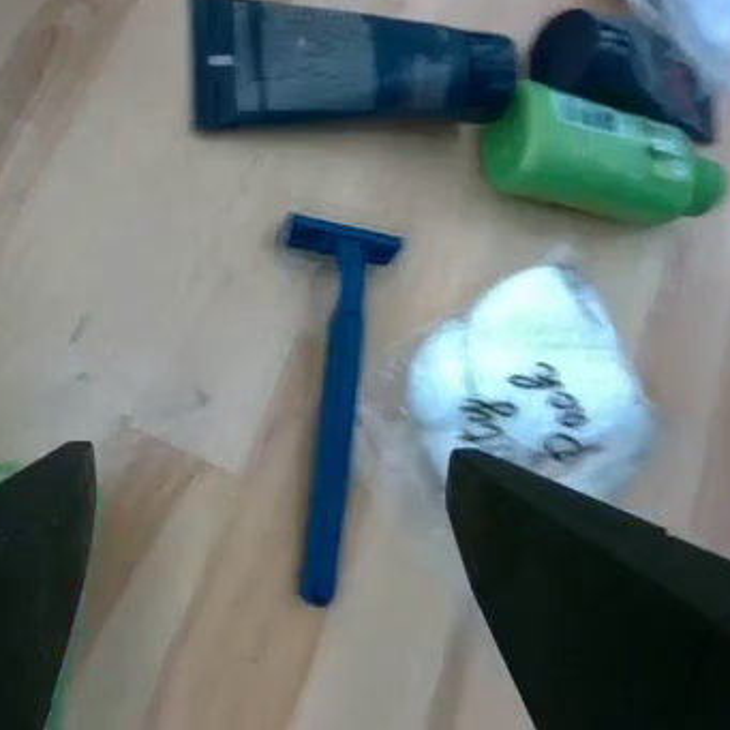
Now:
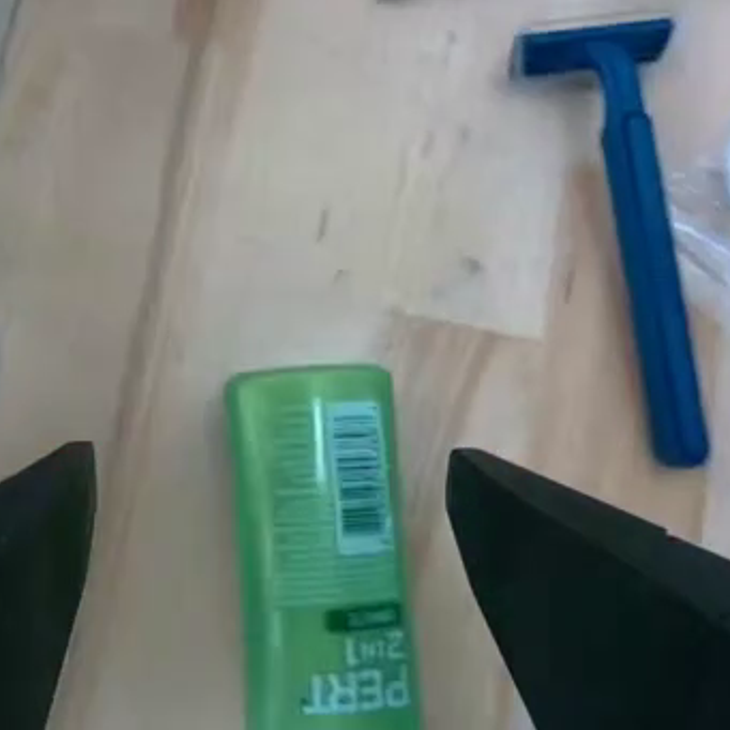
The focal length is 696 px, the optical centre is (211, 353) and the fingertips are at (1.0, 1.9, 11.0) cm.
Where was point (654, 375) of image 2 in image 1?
[311, 527]
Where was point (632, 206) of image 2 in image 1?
[334, 385]
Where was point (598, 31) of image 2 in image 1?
[349, 230]
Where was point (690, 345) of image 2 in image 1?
[343, 506]
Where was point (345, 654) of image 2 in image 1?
out of view
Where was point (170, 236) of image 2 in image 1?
out of view
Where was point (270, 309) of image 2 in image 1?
[9, 396]
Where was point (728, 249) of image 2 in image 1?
[390, 435]
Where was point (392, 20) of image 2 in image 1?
[197, 155]
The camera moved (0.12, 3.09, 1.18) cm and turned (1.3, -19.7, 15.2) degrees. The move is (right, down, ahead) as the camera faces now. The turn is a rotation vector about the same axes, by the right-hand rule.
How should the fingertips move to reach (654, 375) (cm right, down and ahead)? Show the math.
Same point in image 1: (311, 527)
Lens distortion: small
Without the rotation = (311, 527) rotated by (-1.3, 19.7, -15.2) degrees = (631, 496)
Shift in y = 496 - 375 = 121 px
Pixels from centre = 496 - 353 = 143 px
Depth = (focal length · move down - pixels from centre · move ahead) / shift = (696 · 3.09 - 143 · 1.18) / 121 = (2150.64 - 168.74) / 121 = 1981.9 / 121 = 16.4 cm
Right of the camera ≈ 10.6 cm
Down from the camera ≈ 0.5 cm
From the fingertips = (right, down, depth) - fingertips = (10.6, 0.5, 16.4) - (1.0, 1.9, 11.0) = (9.6, -1.4, 5.4) cm
If I closed now, would that point be between the fingertips? no
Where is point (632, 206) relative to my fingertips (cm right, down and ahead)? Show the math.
Same point in image 1: (334, 385)
Lens distortion: small
Without the rotation = (334, 385) rotated by (-1.3, 19.7, -15.2) degrees = (613, 334)
Shift in y = 334 - 206 = 128 px
Pixels from centre = 334 - 353 = -19 px
Depth = (focal length · move down - pixels from centre · move ahead) / shift = (696 · 3.09 - (-19) · 1.18) / 128 = (2150.64 - (-22.42)) / 128 = 2173.06 / 128 = 17.0 cm
Right of the camera = (x - centre x) · depth / focal length = (632 - 211) · 17.0 / 696 = 10.3 cm
Down from the camera = (y - centre y) · depth / focal length = (206 - 353) · 17.0 / 696 = -3.6 cm
From the fingertips = (right, down, depth) - fingertips = (10.3, -3.6, 17.0) - (1.0, 1.9, 11.0) = (9.3, -5.5, 6.0) cm
If I closed now, would that point be between the fingertips? no
